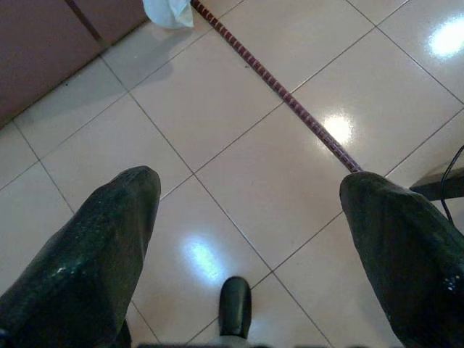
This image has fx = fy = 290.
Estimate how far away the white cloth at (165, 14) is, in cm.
75.4
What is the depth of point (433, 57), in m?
0.749
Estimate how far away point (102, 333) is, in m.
0.065
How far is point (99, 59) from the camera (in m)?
0.839
